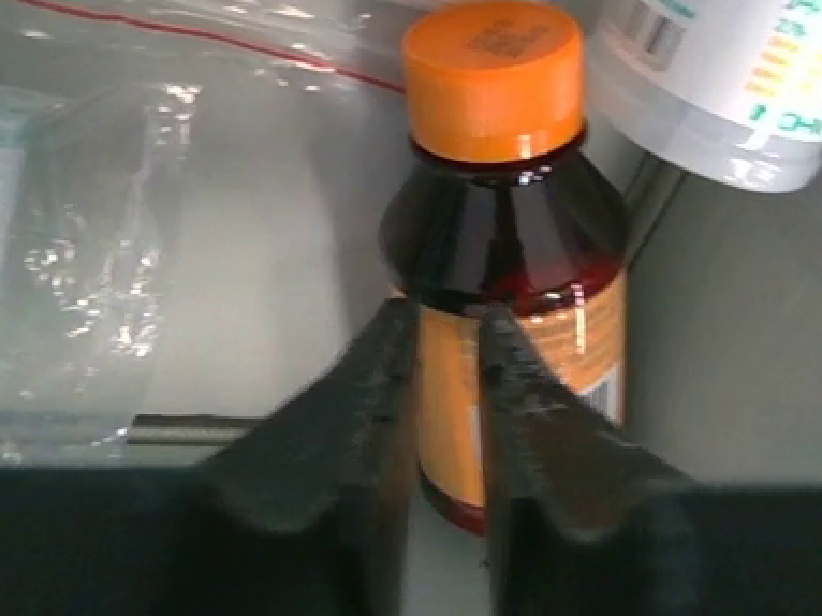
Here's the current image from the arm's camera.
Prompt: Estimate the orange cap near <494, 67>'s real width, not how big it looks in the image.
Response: Looks like 3 centimeters.

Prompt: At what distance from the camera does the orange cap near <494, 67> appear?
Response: Estimated at 13 centimeters.

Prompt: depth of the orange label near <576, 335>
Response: It's about 15 centimeters away.

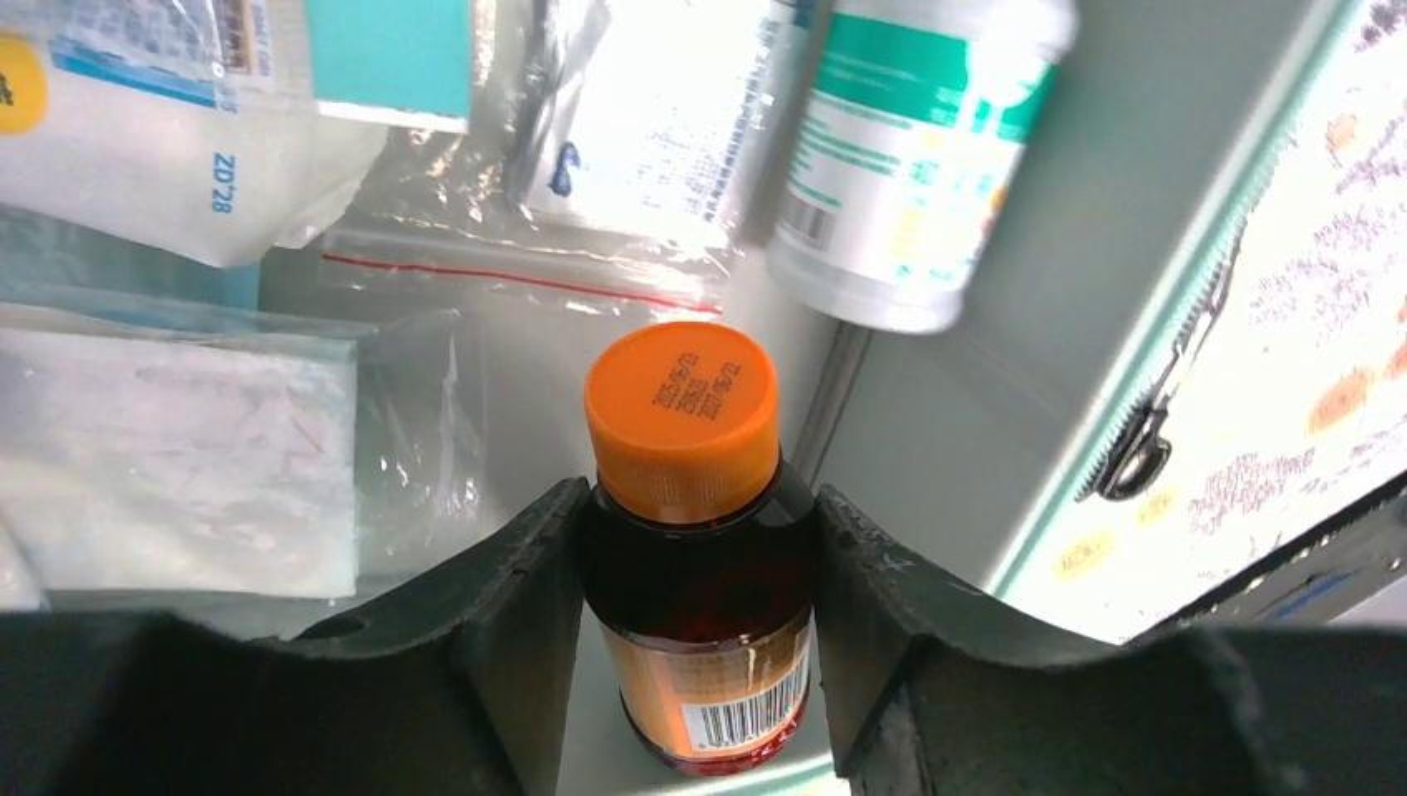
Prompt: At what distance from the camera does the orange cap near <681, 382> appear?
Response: Estimated at 10 centimeters.

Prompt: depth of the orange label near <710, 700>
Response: It's about 13 centimeters away.

